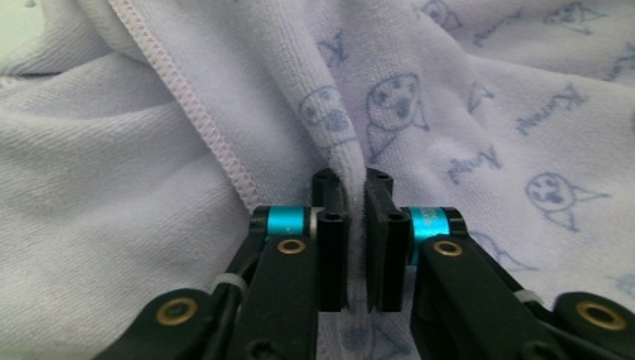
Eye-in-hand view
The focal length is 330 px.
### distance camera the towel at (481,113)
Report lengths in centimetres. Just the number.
16.6

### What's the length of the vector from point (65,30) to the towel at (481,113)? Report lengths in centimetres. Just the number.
20.1

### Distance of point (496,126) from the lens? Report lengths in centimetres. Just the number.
16.5

